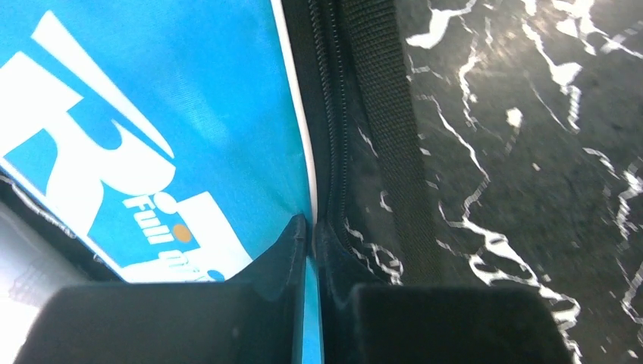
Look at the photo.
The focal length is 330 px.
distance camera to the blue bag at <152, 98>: 14.2 centimeters
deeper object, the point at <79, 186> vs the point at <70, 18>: the point at <79, 186>
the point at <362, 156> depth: 15.1 centimeters
